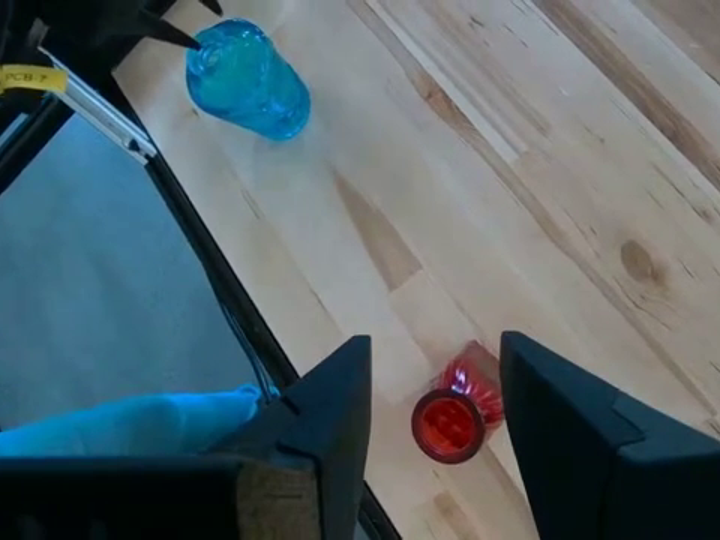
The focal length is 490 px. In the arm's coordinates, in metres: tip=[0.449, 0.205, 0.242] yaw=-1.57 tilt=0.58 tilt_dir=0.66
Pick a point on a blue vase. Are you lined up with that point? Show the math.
Blue vase: at (246, 87)
Where the gripper would land: (538, 326)
Error right in the image ≈ -0.182 m
Error up in the image ≈ 0.164 m
Image right, in the arm's axes = (cos(yaw), sin(yaw)) = (cos(-1.57), sin(-1.57)) = (0.001, -1.000)
Image up, in the arm's axes = (-sin(yaw), cos(yaw)) = (1.000, 0.001)
Move = error right × image right + error up × image up = -0.182 × (0.001, -1.000) + 0.164 × (1.000, 0.001) = (0.164, 0.182) m
New position = tip + move = (0.449, 0.205) + (0.164, 0.182) = (0.613, 0.387) m
Distance to move = √(0.164² + 0.182²) = 0.245 m
Lined up (within 0.02 m)? 0.245 ≥ 0.02, so no
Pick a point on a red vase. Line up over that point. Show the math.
Red vase: at (459, 411)
Where the gripper would land: (538, 326)
Error right in the image ≈ -0.030 m
Error up in the image ≈ -0.039 m
Image right, in the arm's axes = (cos(yaw), sin(yaw)) = (cos(-1.57), sin(-1.57)) = (0.001, -1.000)
Image up, in the arm's axes = (-sin(yaw), cos(yaw)) = (1.000, 0.001)
Move = error right × image right + error up × image up = -0.030 × (0.001, -1.000) + (-0.039) × (1.000, 0.001) = (-0.039, 0.030) m
New position = tip + move = (0.449, 0.205) + (-0.039, 0.030) = (0.410, 0.235) m
Distance to move = √((-0.039)² + 0.030²) = 0.049 m
Lined up before the move (within 0.02 m)? 0.049 ≥ 0.02, so no
